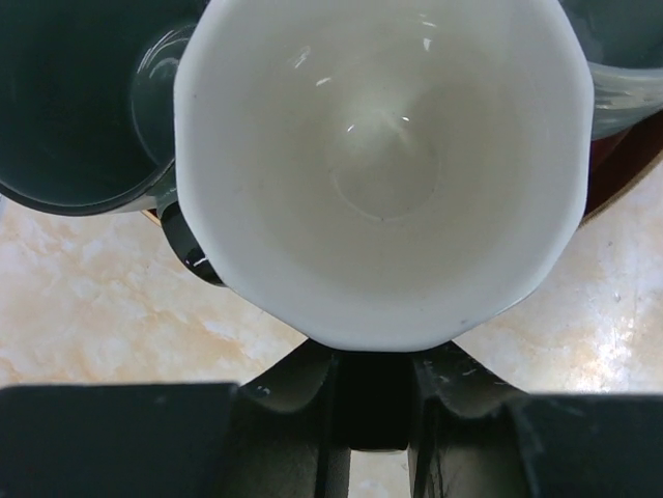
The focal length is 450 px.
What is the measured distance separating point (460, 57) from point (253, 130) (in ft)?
0.161

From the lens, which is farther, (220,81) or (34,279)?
(34,279)

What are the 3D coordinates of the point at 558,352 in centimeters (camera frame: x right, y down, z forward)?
(10.3, 4.7, 19.3)

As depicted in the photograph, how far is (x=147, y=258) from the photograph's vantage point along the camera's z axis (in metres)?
0.239

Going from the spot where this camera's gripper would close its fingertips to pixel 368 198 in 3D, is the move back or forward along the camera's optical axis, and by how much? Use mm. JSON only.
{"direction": "back", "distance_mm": 29}

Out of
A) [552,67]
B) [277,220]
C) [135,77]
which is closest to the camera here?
[552,67]

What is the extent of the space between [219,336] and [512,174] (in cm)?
18.0

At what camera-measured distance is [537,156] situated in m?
0.090

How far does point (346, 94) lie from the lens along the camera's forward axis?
0.365ft

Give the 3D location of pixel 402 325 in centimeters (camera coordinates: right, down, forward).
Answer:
(1.5, 1.6, 9.0)

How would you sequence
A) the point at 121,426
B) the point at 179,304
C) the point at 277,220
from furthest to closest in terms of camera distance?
the point at 179,304, the point at 277,220, the point at 121,426

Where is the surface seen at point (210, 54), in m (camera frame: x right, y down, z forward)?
(-0.024, -0.040, 0.094)

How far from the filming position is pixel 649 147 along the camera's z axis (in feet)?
0.501

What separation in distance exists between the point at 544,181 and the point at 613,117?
0.065 m

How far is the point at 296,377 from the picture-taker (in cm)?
8.3

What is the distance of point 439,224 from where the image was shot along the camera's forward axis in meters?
0.107

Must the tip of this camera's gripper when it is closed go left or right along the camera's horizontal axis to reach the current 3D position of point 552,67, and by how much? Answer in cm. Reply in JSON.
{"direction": "right", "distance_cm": 2.7}

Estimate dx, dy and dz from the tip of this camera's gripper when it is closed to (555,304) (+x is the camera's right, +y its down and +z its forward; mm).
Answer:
(84, 6, 42)

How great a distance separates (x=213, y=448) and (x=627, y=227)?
19.9 cm

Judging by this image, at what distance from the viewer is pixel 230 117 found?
0.327 ft

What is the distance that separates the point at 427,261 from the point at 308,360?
1.33 inches

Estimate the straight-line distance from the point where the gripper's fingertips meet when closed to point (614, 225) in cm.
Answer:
11.5

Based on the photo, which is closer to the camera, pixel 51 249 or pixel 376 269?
pixel 376 269

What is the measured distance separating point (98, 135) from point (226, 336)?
10.8cm

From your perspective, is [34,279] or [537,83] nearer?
[537,83]

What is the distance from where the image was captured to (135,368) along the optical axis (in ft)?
0.815

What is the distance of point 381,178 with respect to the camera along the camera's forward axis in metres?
0.118
